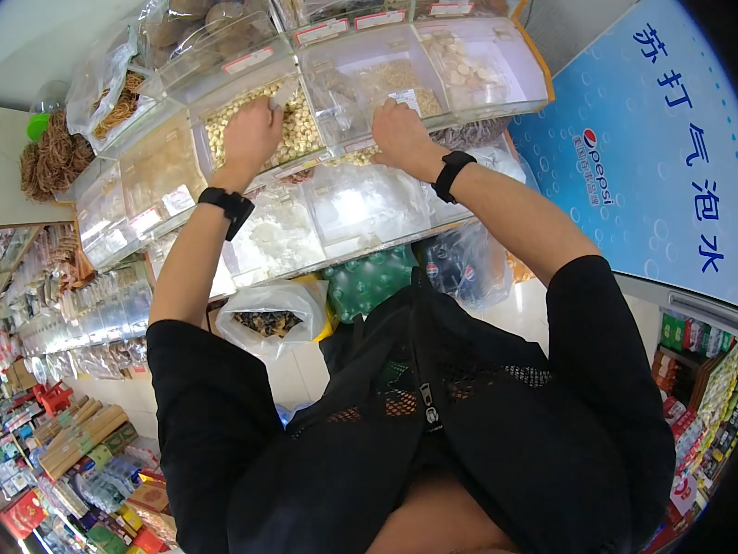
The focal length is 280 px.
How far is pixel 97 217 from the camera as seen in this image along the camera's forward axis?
1.506 feet

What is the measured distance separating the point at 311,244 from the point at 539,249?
0.622 metres

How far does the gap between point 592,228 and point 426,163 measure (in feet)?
2.287

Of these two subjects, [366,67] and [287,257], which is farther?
[287,257]

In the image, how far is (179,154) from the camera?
468mm

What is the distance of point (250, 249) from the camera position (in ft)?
2.478

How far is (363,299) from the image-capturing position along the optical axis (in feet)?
3.026

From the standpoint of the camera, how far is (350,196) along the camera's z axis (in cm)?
74.1

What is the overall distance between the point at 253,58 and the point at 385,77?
257 mm

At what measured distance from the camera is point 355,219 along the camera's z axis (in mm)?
746

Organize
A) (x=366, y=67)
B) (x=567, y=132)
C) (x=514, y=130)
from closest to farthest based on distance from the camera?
(x=366, y=67)
(x=567, y=132)
(x=514, y=130)

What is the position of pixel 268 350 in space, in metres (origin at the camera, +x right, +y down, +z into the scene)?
(-0.301, 0.224, 0.804)

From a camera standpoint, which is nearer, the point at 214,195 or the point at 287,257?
the point at 214,195

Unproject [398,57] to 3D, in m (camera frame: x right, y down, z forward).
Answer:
(0.079, -0.472, 0.478)

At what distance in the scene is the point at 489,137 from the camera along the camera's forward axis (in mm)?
611

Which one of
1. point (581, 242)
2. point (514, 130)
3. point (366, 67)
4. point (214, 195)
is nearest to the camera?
point (581, 242)

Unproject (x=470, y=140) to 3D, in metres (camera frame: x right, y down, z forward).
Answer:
(0.262, -0.335, 0.620)

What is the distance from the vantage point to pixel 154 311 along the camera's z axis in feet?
0.830

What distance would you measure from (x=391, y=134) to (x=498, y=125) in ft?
1.414

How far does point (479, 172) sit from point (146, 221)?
61.7 centimetres

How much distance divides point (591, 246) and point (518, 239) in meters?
0.082

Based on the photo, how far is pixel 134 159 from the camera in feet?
1.369
